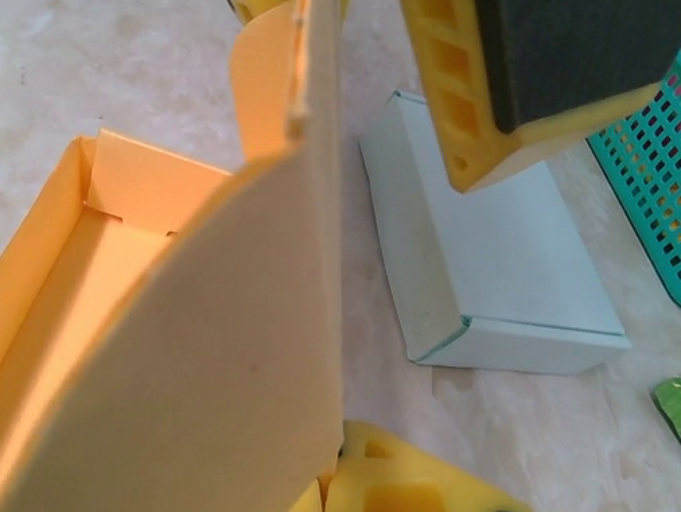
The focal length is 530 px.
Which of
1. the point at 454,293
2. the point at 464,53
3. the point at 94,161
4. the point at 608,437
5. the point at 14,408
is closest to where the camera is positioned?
the point at 464,53

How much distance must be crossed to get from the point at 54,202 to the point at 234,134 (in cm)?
11.8

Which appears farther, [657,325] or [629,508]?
[657,325]

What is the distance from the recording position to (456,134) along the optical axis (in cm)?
10.2

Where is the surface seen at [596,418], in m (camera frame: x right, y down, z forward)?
(0.136, 0.086, 0.283)

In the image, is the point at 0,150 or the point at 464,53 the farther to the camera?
the point at 0,150

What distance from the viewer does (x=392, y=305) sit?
26.7cm

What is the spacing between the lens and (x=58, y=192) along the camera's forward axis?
0.192 metres

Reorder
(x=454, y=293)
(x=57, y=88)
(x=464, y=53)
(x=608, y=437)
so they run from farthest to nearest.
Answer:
(x=608, y=437)
(x=57, y=88)
(x=454, y=293)
(x=464, y=53)

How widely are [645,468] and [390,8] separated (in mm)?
385

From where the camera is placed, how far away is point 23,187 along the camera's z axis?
0.711 feet

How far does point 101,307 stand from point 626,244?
360 mm

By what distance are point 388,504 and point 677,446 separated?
0.297m

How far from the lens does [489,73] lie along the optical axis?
0.265 feet

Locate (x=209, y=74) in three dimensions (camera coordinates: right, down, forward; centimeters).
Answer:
(-7.7, -10.6, 30.7)

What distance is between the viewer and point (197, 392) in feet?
0.147

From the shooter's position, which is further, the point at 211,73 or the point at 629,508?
the point at 211,73

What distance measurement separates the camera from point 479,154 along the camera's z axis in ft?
0.326

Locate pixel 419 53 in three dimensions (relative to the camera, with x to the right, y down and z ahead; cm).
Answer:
(1.4, -3.6, 9.4)

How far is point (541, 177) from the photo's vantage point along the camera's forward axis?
31.5 cm

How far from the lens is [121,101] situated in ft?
0.875

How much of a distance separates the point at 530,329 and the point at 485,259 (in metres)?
0.038
